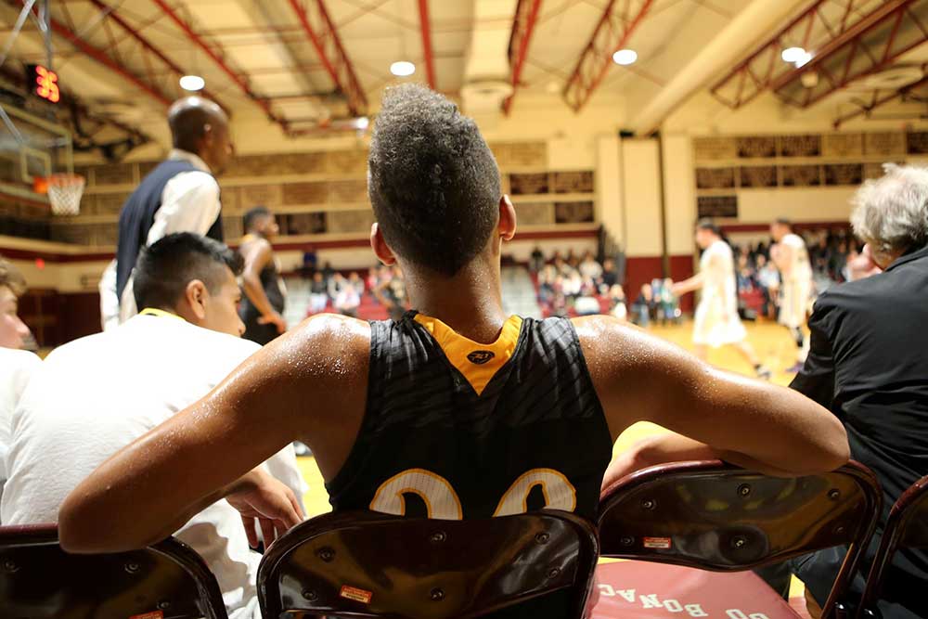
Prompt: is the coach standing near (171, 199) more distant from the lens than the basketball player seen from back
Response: Yes.

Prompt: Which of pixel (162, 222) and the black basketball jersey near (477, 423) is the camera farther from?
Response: pixel (162, 222)

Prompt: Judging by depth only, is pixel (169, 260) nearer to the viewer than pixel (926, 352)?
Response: No.

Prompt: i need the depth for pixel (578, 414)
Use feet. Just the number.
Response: 4.0

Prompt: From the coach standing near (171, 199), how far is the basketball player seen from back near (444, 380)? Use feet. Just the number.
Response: 7.1

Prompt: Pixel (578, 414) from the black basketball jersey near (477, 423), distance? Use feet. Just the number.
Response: 0.4

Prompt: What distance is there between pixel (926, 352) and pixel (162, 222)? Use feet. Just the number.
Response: 7.4

